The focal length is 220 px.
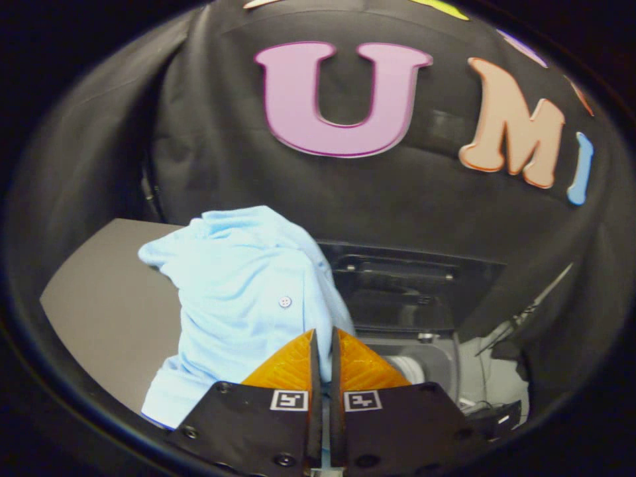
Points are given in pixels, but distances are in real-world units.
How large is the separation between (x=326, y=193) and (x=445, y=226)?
274 millimetres

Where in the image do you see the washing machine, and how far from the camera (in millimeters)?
(433, 360), 308 millimeters

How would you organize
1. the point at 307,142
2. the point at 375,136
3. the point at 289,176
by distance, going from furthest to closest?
the point at 289,176 > the point at 307,142 > the point at 375,136

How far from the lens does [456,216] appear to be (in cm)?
39.9

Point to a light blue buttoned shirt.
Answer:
(241, 292)

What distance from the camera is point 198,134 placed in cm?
37.9

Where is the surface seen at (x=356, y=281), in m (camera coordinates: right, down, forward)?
(0.054, 0.070, 0.298)

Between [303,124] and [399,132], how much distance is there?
0.563 feet

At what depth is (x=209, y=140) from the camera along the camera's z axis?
0.39m

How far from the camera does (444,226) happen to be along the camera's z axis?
1.383ft

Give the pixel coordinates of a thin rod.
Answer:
(526, 311)

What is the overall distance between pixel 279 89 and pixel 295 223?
0.35 metres

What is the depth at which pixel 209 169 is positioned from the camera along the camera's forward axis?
0.45m

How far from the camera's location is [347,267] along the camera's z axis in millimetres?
287

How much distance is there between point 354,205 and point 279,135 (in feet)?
0.74

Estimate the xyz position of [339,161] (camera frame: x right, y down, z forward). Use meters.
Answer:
(0.039, -0.167, 0.388)

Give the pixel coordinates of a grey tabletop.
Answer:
(103, 299)

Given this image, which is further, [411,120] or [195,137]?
[195,137]

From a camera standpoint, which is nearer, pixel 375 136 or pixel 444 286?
pixel 444 286

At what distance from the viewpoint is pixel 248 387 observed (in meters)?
0.06

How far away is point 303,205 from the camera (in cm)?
47.7
